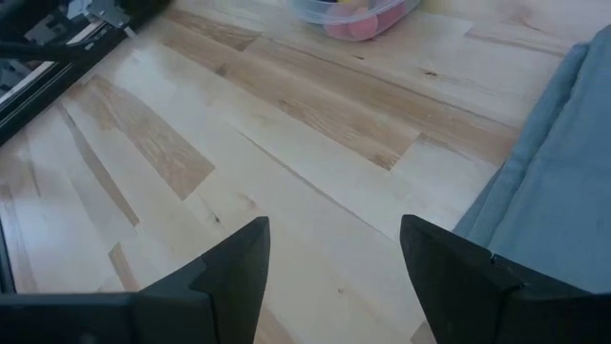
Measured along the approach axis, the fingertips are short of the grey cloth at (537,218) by 68 mm.
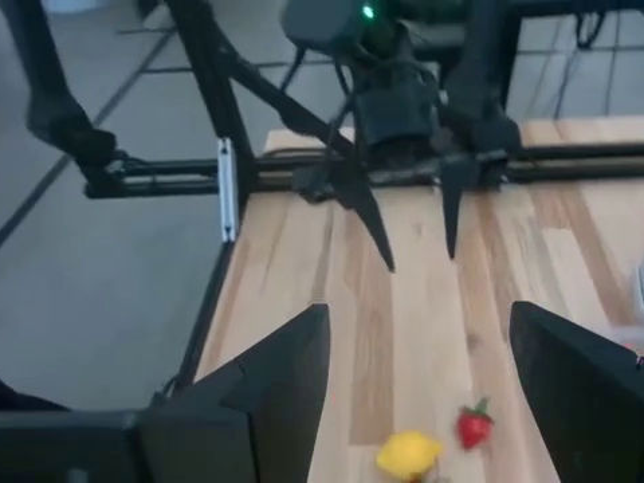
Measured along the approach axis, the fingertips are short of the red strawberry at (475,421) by 245 mm.
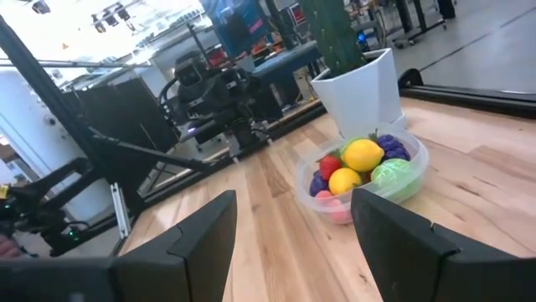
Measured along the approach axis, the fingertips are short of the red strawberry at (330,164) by 263 mm.
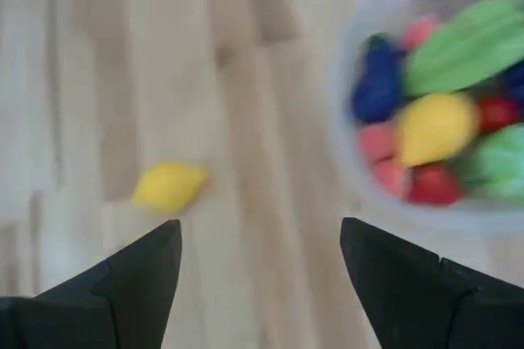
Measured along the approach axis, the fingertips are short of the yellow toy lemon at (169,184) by 140 mm.
